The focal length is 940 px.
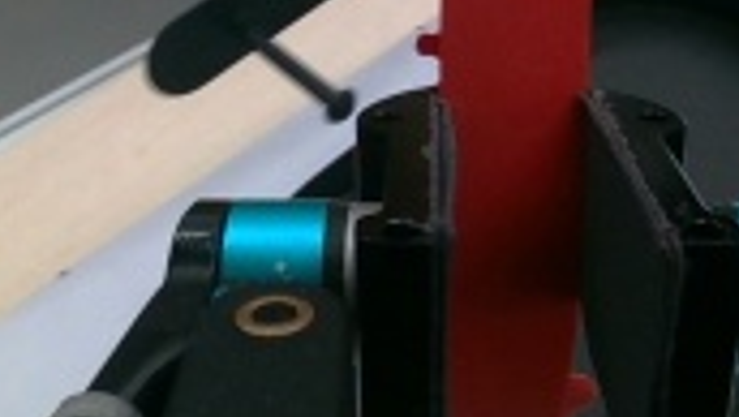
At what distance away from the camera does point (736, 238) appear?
75mm

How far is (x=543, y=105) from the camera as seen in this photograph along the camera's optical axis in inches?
3.86

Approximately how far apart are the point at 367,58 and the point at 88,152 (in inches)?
5.59

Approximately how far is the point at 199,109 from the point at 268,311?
0.40 metres

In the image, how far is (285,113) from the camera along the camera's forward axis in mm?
455

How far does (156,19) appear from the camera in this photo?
1290 millimetres

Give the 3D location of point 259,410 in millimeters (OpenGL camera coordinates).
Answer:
(-7, -13, -63)

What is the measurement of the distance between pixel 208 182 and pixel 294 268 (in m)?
0.34

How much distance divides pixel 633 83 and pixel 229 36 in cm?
25.3

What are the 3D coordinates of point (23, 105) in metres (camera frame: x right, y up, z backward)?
(-0.449, 0.137, -1.234)

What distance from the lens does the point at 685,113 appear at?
41.9cm

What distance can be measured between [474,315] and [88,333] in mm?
309

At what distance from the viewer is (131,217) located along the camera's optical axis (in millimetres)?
434

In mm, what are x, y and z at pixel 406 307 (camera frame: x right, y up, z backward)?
(3, -8, -79)

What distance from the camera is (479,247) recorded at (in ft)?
0.35

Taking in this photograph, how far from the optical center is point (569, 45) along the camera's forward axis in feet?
0.32

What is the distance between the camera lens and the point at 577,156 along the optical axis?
101mm
